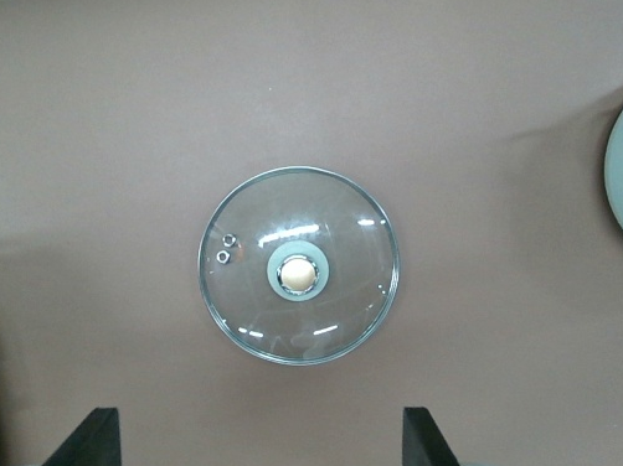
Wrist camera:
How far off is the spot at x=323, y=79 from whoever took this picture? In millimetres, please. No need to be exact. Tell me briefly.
The spot at x=323, y=79 sits 564 mm from the camera.
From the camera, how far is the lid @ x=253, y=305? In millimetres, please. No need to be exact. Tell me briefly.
The z-distance from the camera to the lid @ x=253, y=305 is 578 mm.
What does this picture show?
A round, see-through pot lid with a pale knob lies on a plain greyish-brown surface, with two dark gripper tips at the bottom and part of a pale blue-green object at the right edge.
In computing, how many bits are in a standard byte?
A standard byte has eight bits.
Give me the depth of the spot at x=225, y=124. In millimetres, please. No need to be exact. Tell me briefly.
In this image, the depth of the spot at x=225, y=124 is roughly 561 mm.
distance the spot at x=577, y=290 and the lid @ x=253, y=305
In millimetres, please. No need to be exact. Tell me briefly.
The distance separating the spot at x=577, y=290 and the lid @ x=253, y=305 is roughly 395 mm.
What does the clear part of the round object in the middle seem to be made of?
It seems to be made of glass.
